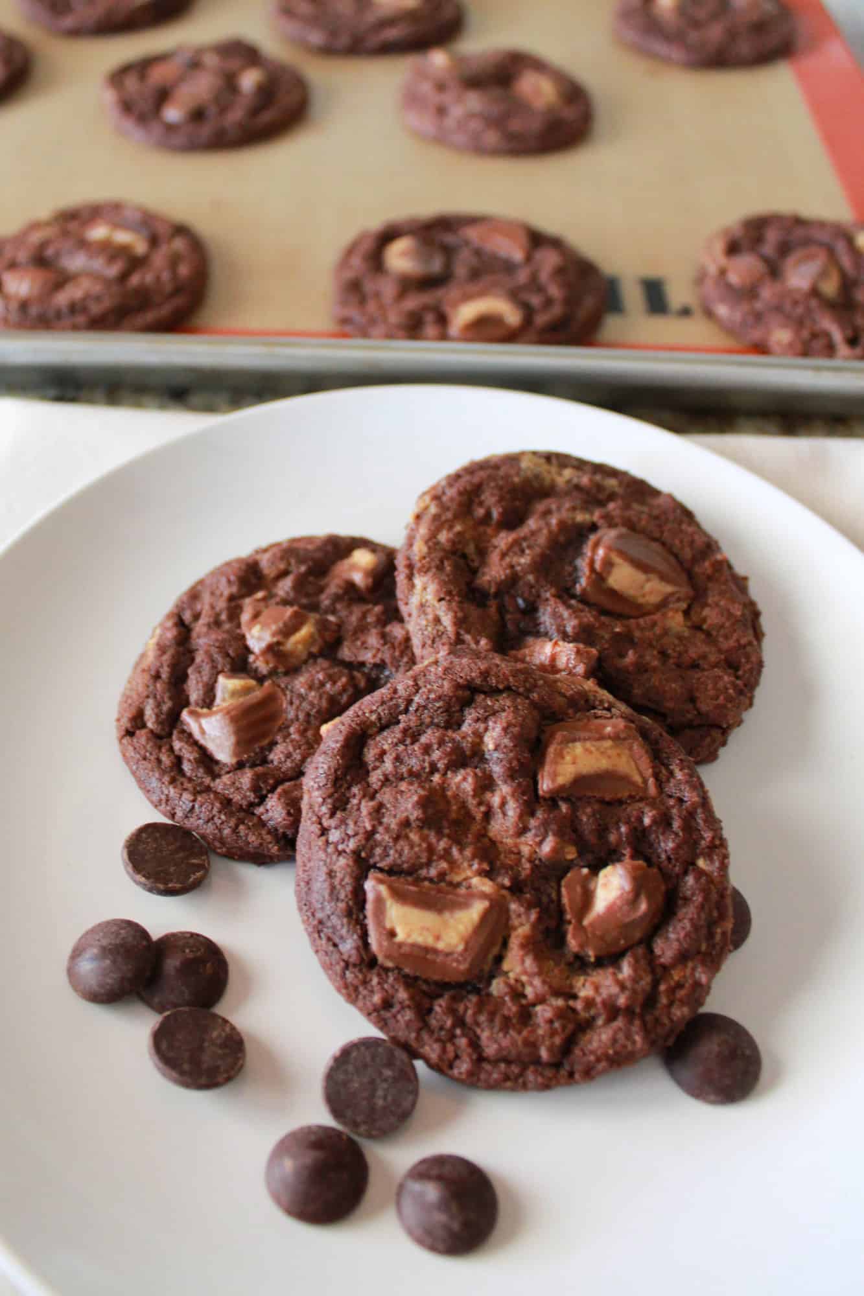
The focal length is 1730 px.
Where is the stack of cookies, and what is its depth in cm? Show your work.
Location: (476, 757)
Opposite edges: (279, 544), (699, 1006)
Span in the image = sqrt((699 - 279)**2 + (1006 - 544)**2) = 624 px
Physical span ~ 10.9 cm
Depth = focal length * physical span / span in the image = 1730 * 10.9 / 624 = 30.2 cm
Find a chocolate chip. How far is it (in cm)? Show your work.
Location: (370, 1086)
Opposite edges: (363, 1039), (378, 1136)
Span in the image = sqrt((378 - 363)**2 + (1136 - 1039)**2) = 98 px
Physical span ~ 1.6 cm
Depth = focal length * physical span / span in the image = 1730 * 1.6 / 98 = 28.2 cm
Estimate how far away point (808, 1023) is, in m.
0.291
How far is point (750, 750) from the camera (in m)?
0.329
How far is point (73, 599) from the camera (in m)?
0.355
